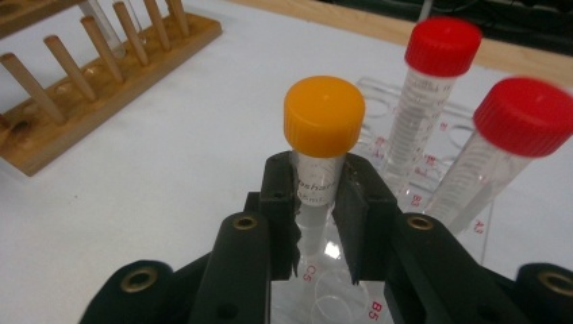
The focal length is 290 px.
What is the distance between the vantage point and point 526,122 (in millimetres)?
69

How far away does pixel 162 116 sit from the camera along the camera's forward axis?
0.261m

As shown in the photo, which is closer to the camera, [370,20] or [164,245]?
[164,245]

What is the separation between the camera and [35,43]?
346 millimetres

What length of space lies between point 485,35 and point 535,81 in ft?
5.818

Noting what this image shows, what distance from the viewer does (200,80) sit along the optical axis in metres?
0.293

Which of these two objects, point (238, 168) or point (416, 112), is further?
point (238, 168)

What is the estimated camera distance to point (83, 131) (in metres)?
0.245

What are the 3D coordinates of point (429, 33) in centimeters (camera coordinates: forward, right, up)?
(9.3, 4.6, 4.1)

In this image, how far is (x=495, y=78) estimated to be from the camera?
27.9cm

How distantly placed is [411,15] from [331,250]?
5.977 feet

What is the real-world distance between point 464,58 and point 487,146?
2.9 cm

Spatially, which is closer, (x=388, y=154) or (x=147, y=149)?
(x=388, y=154)

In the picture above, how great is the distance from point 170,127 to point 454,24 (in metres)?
0.221

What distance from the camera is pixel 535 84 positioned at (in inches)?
2.98

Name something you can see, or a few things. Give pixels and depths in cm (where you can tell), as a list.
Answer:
- clear plastic rack (466,226)
- orange cap (323,115): 5.8 cm

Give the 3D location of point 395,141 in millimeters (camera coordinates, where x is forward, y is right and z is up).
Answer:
(129, 48, 9)

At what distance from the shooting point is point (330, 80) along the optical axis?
64 mm
